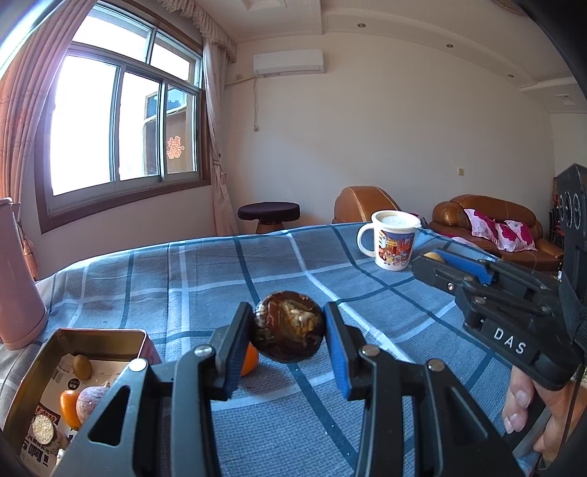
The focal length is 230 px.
Suppose a depth sensor read the dark brown wrinkled fruit at [288, 325] as exactly as far away as the dark stool at [272, 214], and the reading for the dark stool at [272, 214] was accurate. Was the reading for the dark brown wrinkled fruit at [288, 325] too low or too high?

Too high.

Would a stick that only spans the distance from the camera to the dark stool at [272, 214] be long enough to touch the orange at [253, 358] from the camera?

Yes.

